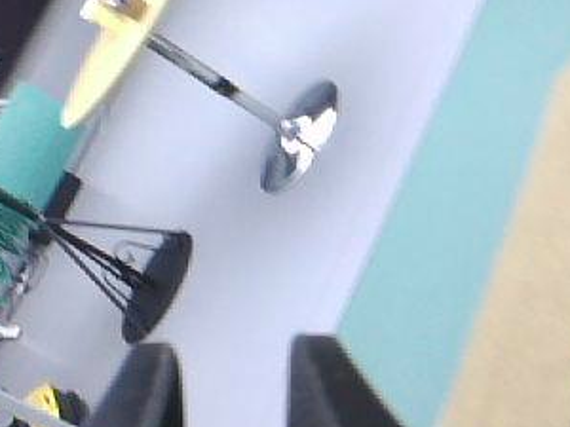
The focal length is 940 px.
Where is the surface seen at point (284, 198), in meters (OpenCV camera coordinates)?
(-0.004, -0.057, 3.478)

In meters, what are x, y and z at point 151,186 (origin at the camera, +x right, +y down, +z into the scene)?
(-0.721, -0.143, 5.014)

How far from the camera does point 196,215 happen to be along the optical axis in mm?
4244

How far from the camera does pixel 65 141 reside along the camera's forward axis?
4290mm

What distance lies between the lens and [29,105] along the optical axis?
414.8cm

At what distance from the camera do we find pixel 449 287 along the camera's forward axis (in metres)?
0.674

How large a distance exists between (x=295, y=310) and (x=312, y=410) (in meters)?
2.922

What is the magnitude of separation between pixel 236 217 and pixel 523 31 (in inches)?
120.47

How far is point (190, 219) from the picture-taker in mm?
4263

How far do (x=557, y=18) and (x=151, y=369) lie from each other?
0.688 m

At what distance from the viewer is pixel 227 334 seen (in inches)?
133.12

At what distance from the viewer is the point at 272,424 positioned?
2808 mm

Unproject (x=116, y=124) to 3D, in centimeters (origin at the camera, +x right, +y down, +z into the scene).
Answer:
(-102.4, -54.4, 564.6)

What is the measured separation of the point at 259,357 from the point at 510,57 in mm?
2397

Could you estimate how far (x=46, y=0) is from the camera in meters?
4.793

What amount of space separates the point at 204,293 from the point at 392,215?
118.27 inches

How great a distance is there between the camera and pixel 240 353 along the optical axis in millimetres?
3195

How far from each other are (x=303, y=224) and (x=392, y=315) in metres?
2.527
